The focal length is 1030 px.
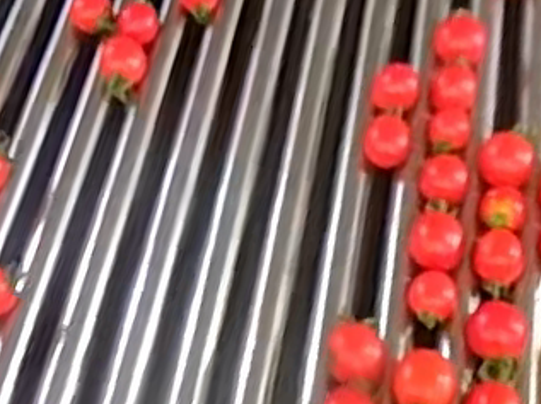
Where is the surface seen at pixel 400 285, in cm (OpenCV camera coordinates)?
(6.6, 4.3, 53.4)

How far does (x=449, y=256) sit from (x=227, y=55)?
18.9 centimetres

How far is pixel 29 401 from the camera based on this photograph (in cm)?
50.6

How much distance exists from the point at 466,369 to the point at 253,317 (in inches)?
4.21

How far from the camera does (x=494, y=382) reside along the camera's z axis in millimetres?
485

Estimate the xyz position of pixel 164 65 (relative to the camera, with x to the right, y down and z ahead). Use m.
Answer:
(-0.064, -0.082, 0.617)

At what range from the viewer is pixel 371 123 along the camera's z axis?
57.4 cm

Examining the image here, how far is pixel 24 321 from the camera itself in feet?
1.735

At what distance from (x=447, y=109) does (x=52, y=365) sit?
0.834 ft

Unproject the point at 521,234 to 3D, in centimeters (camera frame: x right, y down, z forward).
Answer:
(12.9, 1.7, 54.3)

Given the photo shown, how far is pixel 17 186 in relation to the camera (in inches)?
22.35

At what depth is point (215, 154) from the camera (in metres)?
0.583

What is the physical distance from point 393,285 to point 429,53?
15.2cm

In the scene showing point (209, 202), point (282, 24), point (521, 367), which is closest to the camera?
point (521, 367)

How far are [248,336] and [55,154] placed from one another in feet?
0.520

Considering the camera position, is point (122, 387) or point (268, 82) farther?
point (268, 82)

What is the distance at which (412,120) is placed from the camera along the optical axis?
0.587 meters

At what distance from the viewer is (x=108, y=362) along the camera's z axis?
51.7 cm

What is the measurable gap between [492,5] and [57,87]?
0.267 metres

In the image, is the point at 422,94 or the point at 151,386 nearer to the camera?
the point at 151,386

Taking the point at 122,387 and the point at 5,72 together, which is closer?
the point at 122,387

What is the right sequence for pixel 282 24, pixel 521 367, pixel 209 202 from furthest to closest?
pixel 282 24, pixel 209 202, pixel 521 367

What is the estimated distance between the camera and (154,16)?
611mm
